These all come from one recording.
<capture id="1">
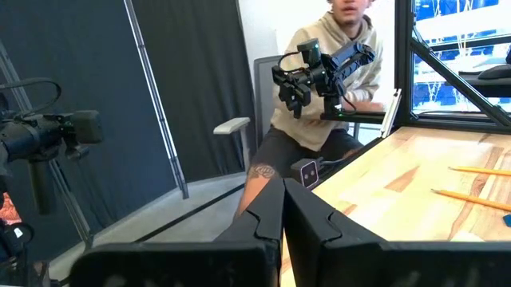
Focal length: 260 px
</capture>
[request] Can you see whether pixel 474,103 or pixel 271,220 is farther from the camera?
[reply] pixel 474,103
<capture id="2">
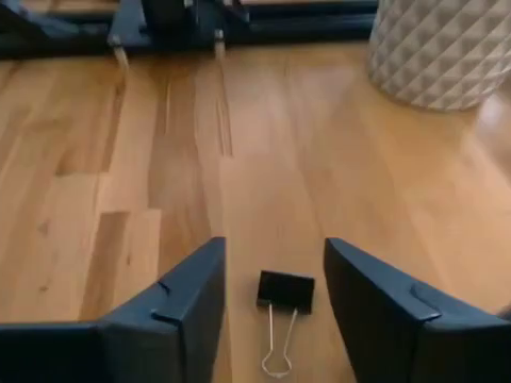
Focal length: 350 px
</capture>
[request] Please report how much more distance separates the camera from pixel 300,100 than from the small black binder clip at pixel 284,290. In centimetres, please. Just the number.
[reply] 12.7
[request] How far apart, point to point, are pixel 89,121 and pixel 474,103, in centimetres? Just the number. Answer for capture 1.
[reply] 78.6
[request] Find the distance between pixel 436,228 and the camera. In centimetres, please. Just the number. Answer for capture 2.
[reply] 24.1
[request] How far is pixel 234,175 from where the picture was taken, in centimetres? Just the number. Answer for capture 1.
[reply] 230.9
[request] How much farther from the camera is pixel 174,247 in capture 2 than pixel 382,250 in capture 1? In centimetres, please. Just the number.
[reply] 19.1
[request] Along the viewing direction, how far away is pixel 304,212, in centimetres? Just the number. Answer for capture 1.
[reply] 7.4
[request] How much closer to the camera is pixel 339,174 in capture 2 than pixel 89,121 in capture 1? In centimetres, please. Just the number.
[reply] 12.2
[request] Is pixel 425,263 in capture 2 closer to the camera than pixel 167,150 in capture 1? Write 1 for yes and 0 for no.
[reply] 1
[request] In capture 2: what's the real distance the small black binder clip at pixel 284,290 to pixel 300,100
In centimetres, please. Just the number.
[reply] 19.3
